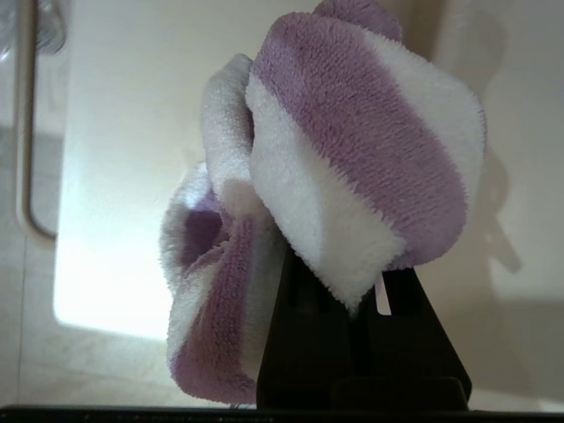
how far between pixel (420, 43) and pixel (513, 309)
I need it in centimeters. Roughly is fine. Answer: 23 centimeters
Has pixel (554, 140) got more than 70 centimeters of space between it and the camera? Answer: No
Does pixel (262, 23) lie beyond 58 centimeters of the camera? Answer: No
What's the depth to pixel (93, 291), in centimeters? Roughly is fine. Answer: 29 centimeters
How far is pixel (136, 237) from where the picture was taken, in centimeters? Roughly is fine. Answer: 28 centimeters
